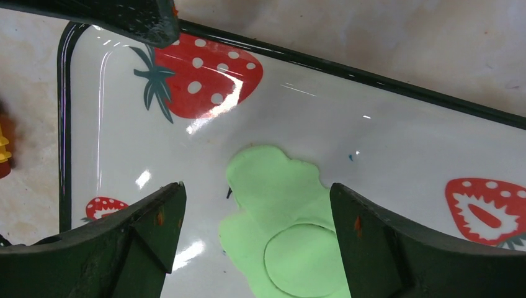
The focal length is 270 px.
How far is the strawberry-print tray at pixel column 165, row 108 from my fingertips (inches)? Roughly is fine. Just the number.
3
